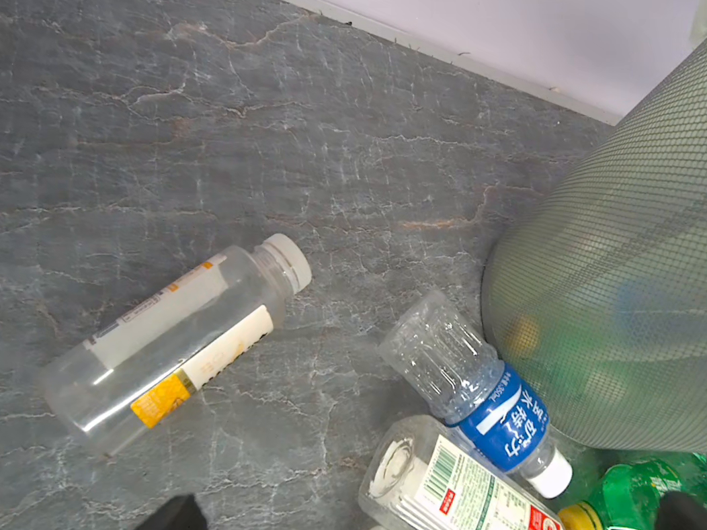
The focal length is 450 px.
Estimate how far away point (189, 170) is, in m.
0.341
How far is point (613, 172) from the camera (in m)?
0.272
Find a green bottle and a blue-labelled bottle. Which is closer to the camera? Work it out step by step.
Green bottle: pixel (611, 518), depth: about 34.1 cm
Blue-labelled bottle: pixel (477, 393), depth: about 30.8 cm
Compare the depths: 30.8 < 34.1
Closer to the camera: blue-labelled bottle
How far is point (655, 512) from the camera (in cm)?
33.7
